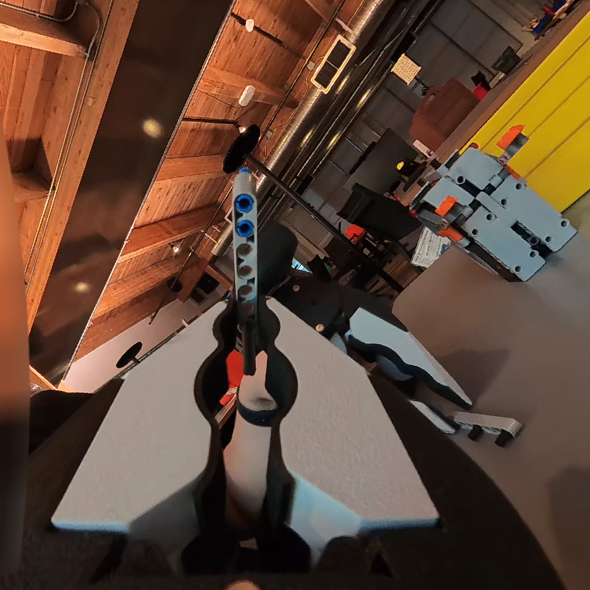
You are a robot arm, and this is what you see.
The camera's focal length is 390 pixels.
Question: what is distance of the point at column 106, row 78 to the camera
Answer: 3.018 meters

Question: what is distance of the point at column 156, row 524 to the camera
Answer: 0.059 meters

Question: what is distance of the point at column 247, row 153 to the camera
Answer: 3.078 meters

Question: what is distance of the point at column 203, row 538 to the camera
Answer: 0.312 meters

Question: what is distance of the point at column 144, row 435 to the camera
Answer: 0.073 meters

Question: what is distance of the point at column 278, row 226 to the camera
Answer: 0.253 meters

